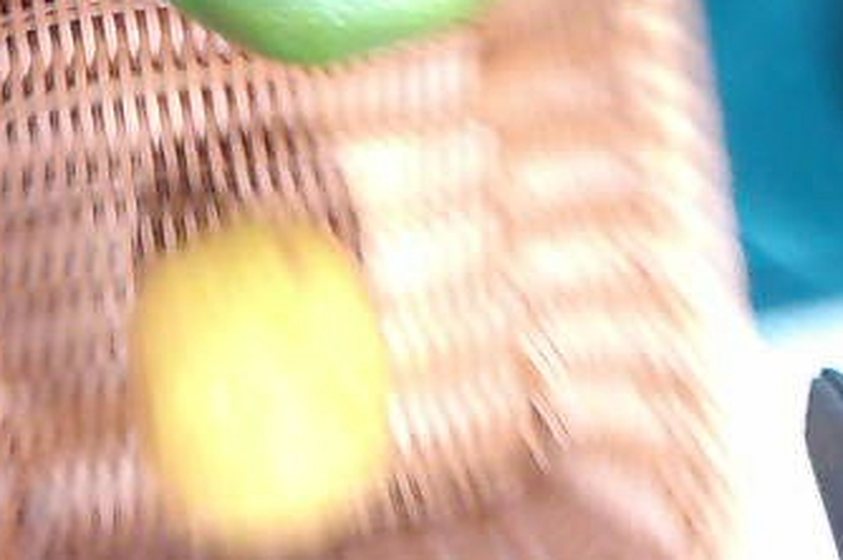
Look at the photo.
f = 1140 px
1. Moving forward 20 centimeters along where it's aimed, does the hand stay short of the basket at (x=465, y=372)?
Nope.
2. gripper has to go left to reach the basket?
Nope.
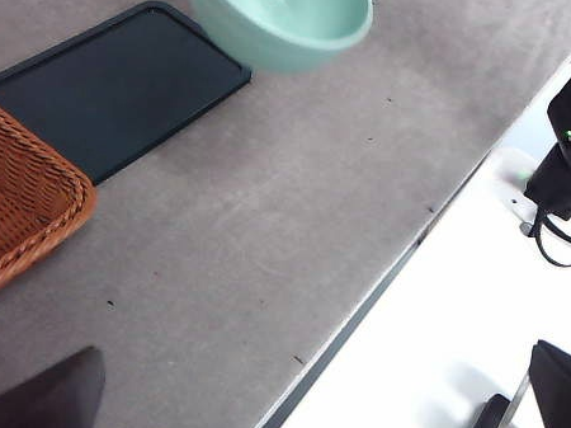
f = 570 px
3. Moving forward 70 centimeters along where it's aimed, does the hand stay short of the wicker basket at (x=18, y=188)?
Nope.
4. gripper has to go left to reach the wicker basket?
Yep.
